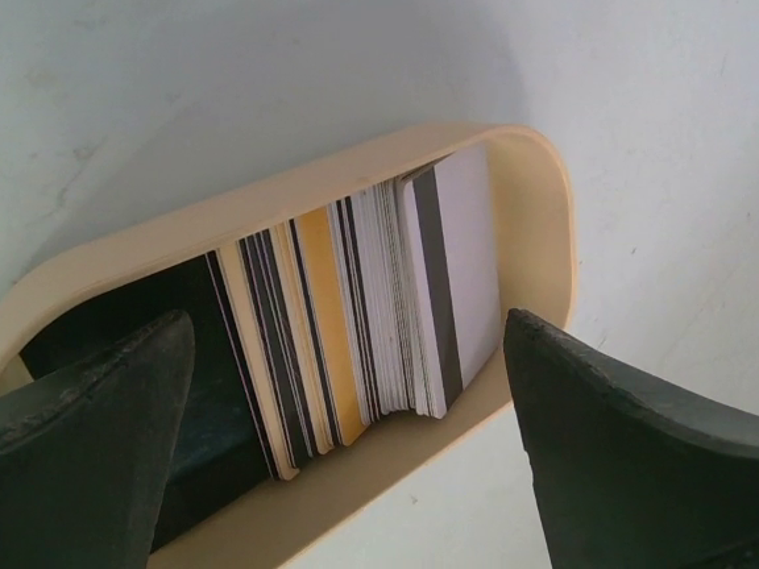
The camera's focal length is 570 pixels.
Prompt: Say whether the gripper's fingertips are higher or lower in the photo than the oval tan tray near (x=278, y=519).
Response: higher

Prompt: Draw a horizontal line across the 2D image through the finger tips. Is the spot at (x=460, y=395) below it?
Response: yes

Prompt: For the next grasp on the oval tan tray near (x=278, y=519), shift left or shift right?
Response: left

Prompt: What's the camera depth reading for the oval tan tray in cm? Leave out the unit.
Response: 17.2

